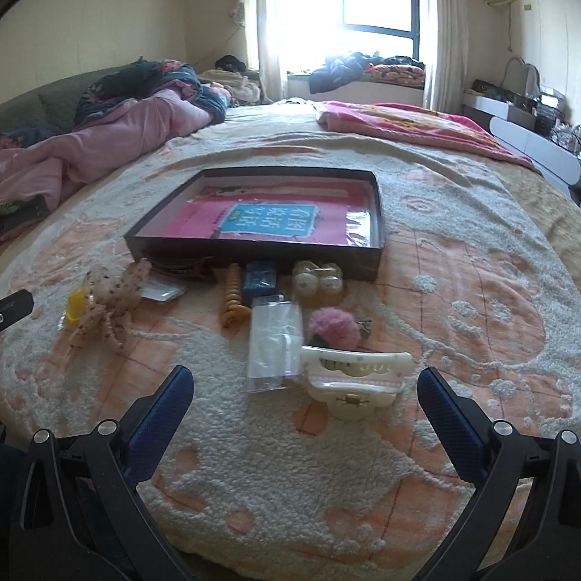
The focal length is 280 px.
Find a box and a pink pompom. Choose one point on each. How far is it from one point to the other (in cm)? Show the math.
Box: at (225, 216), depth ≈ 36.4 cm
Pink pompom: at (331, 323), depth ≈ 19.0 cm
Offset in the image plane ≈ 18.3 cm
Depth offset = 36.4 - 19.0 = 17.4 cm
Total distance = √(offset in the image plane² + depth offset²) = √(18.3² + 17.4²) = 25.3 cm
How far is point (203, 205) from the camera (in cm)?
40.0
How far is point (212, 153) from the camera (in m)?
0.59
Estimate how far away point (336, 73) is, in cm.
203.2
